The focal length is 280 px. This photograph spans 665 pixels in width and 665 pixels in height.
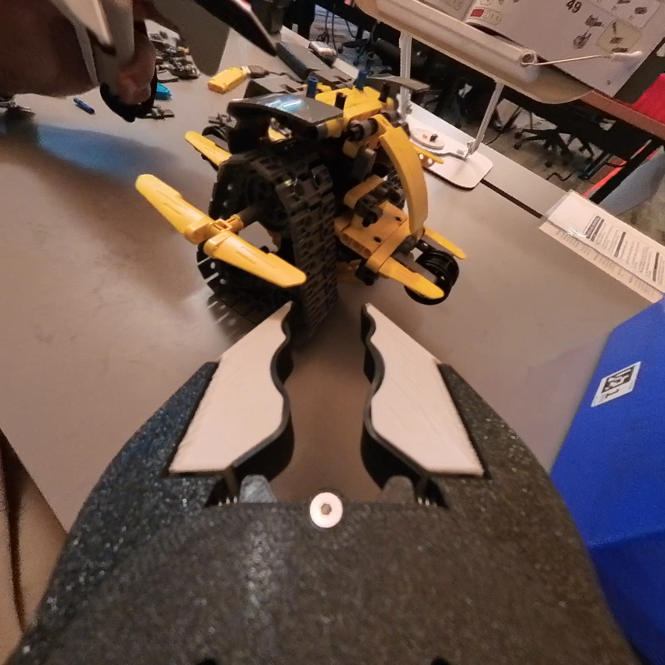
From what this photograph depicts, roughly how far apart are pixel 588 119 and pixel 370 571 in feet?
6.45

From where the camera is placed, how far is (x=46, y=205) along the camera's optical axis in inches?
8.50

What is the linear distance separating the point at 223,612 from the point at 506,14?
0.48 metres

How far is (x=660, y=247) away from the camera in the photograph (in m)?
0.47

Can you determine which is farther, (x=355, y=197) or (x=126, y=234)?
(x=126, y=234)

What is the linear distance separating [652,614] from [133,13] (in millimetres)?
482

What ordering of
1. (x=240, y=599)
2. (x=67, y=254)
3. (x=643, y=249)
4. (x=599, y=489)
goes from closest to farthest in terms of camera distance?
(x=240, y=599) → (x=599, y=489) → (x=67, y=254) → (x=643, y=249)

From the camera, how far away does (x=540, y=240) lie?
38.3cm

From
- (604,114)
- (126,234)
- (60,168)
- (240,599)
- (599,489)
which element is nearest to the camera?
(240,599)

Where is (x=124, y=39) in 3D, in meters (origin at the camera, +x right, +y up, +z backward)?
(-0.162, 0.228, -0.217)

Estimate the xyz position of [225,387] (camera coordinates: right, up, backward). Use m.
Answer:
(-0.032, -0.016, -0.084)

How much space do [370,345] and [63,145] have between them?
35.3 centimetres

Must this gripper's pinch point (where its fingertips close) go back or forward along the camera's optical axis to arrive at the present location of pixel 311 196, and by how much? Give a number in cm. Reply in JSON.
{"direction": "back", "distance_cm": 2.3}

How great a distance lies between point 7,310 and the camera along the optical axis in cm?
16.7

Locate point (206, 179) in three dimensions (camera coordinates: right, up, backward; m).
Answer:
(-0.127, 0.155, -0.282)

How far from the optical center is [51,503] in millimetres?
125

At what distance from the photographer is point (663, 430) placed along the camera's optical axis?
140 millimetres

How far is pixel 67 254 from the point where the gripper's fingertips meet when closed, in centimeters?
19.7

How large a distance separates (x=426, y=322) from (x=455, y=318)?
0.106 ft

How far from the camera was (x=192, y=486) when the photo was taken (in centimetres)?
5.9

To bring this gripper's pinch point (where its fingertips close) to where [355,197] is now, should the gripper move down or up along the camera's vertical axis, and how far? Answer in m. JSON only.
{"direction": "up", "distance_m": 0.059}

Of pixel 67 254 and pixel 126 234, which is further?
pixel 126 234

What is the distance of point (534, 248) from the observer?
36.6 cm

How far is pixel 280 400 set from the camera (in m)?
0.08

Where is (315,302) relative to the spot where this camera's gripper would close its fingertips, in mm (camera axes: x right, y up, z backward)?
(-10, 4, -13)

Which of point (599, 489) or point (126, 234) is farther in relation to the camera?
point (126, 234)

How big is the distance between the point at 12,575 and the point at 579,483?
280 millimetres
